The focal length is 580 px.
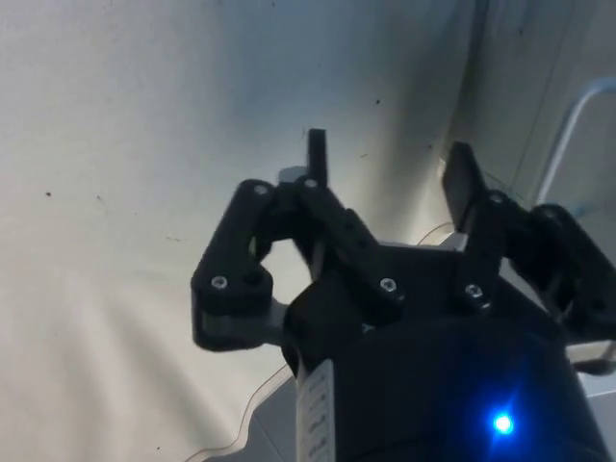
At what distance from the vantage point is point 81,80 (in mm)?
350

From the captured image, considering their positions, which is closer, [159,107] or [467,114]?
[159,107]

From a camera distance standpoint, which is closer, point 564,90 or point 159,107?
point 159,107

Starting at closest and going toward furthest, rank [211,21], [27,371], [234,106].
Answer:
[211,21] < [234,106] < [27,371]

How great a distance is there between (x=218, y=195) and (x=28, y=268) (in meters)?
0.143

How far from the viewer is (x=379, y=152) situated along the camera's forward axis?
524 millimetres

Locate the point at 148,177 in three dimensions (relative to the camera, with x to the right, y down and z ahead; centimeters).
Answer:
(-11.4, -4.5, 41.4)

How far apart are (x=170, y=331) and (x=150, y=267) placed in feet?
0.264

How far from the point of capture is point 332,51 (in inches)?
17.16

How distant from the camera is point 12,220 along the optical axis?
37.8 centimetres

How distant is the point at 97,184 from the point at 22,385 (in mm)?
183

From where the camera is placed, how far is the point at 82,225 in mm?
408

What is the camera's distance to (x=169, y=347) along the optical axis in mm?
528

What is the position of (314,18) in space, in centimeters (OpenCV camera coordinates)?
(0.3, -15.5, 41.1)

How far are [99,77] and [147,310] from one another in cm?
20.5

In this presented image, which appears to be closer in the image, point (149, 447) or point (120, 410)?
point (120, 410)

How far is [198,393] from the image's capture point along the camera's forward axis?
586 millimetres

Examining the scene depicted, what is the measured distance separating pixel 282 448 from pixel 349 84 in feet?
3.336

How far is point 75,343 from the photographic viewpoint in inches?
18.31

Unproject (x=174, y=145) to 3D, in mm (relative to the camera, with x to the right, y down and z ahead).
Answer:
(-94, -67, 410)

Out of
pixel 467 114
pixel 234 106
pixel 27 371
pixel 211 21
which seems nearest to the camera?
pixel 211 21

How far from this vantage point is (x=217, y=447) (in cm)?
63.8

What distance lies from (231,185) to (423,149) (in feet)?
0.595
